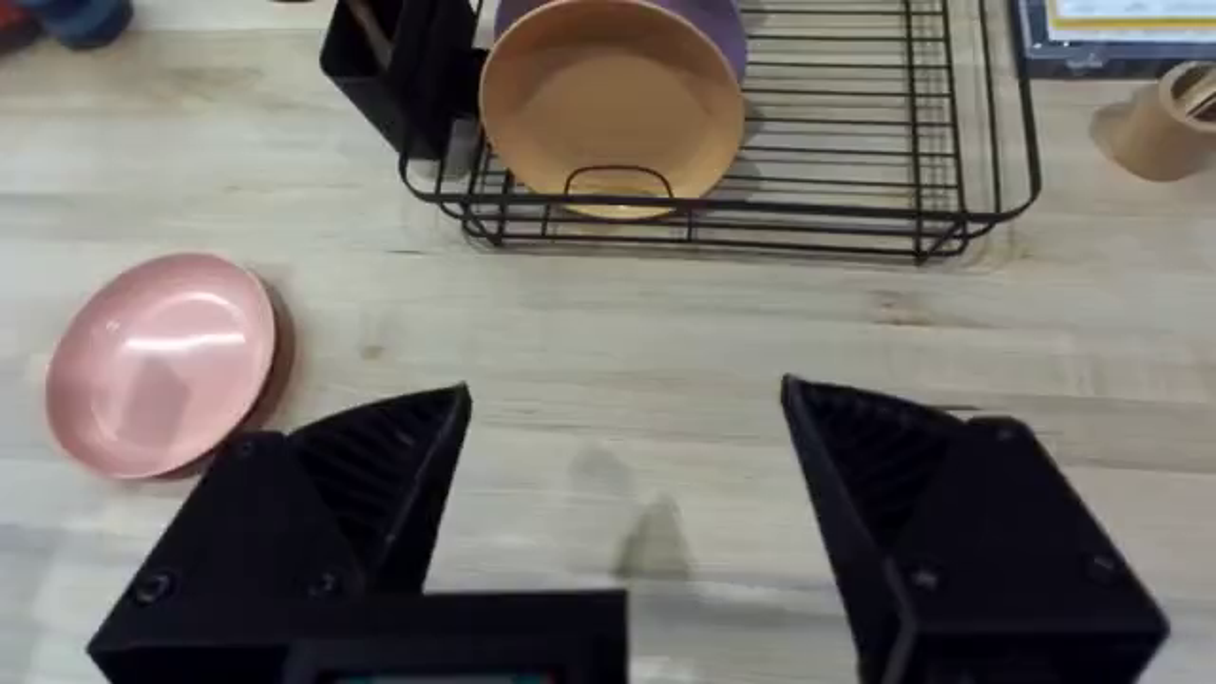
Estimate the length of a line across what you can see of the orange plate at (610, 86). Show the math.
Actual span ~ 17.2 cm
Edges: (481, 93), (743, 102)
Span in pixels = sqrt((743 - 481)**2 + (102 - 93)**2) = 262 px
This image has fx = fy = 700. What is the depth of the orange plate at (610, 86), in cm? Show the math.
Distance from the camera = focal length * actual span / span in pixels = 700 * 17.2 / 262 = 46.0 cm
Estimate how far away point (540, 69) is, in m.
0.458
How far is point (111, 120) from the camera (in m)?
0.637
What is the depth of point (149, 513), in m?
0.499
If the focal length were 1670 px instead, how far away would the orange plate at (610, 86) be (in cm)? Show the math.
Distance from the camera = focal length * actual span / span in pixels = 1670 * 17.2 / 262 = 109.6 cm
